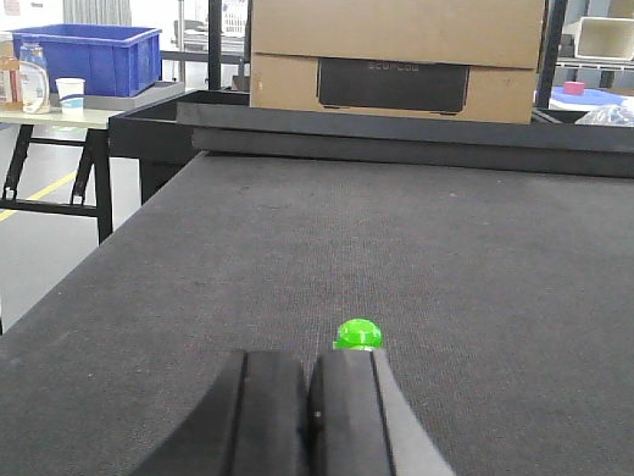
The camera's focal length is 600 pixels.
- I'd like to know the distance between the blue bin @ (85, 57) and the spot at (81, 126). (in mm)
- Approx. 217 millimeters.
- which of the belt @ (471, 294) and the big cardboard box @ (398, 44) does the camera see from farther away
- The big cardboard box.
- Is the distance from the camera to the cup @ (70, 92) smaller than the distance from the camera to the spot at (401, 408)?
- No.
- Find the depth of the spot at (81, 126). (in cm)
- Approx. 141.1 centimeters.
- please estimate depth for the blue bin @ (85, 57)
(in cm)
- Approx. 150.7 centimeters.
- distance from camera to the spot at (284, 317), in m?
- Approx. 0.486 meters.
